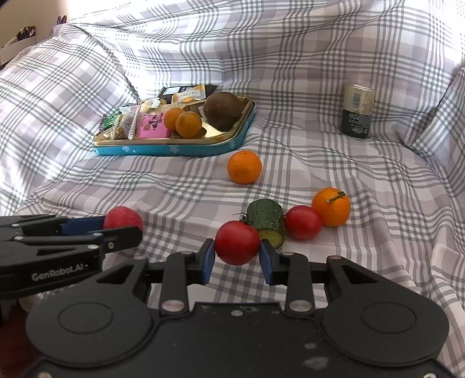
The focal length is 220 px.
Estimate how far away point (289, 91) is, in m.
0.392
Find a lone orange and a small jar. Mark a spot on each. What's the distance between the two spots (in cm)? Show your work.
Lone orange: pixel (244, 167), depth ≈ 25.0 cm
Small jar: pixel (357, 109), depth ≈ 31.1 cm
Offset across the image ≈ 22.5 cm
Depth offset = 31.1 - 25.0 = 6.1 cm
Total distance = √(offset across the image² + depth offset²) = √(22.5² + 6.1²) = 23.3 cm
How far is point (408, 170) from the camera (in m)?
0.256
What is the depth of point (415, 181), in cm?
23.8
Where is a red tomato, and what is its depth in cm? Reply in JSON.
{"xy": [236, 242], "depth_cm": 13.3}
